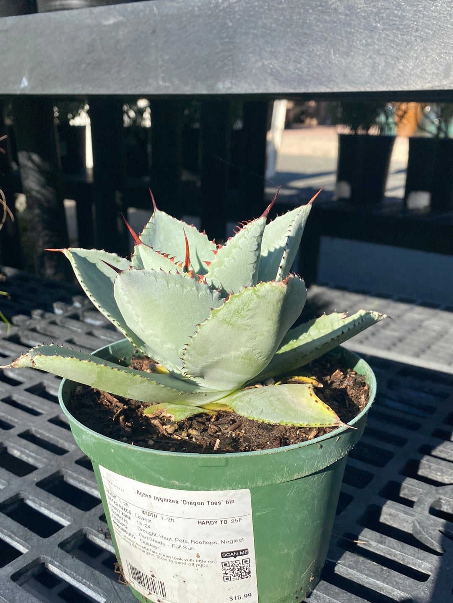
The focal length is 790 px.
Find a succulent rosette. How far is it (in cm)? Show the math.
Pixel: (207, 322)
Edge pixels: (14, 361), (379, 319)
Size in pixels = sqrt((379 - 14)**2 + (361 - 319)**2) = 367 px
True size ~ 18.7 cm
Distance from the camera = focal length * true size / size in pixels = 790 * 18.7 / 367 = 40.3 cm
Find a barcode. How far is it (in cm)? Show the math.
Pixel: (147, 581)
Edge pixels: (127, 566), (166, 594)
Size in pixels = sqrt((166 - 127)**2 + (594 - 566)**2) = 48 px
True size ~ 2.5 cm
Distance from the camera = focal length * true size / size in pixels = 790 * 2.5 / 48 = 41.1 cm
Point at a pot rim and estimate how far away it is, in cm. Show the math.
Pixel: (251, 453)
Edge pixels: (67, 417), (369, 407)
Size in pixels = sqrt((369 - 67)**2 + (417 - 407)**2) = 302 px
True size ~ 14.4 cm
Distance from the camera = focal length * true size / size in pixels = 790 * 14.4 / 302 = 37.7 cm
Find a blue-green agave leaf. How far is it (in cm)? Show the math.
Pixel: (114, 377)
Edge pixels: (22, 356), (221, 397)
Size in pixels = sqrt((221 - 22)**2 + (397 - 356)**2) = 203 px
True size ~ 10.1 cm
Distance from the camera = focal length * true size / size in pixels = 790 * 10.1 / 203 = 39.3 cm
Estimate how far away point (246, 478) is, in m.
0.370
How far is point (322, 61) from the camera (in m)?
0.361
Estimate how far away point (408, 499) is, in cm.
49.7
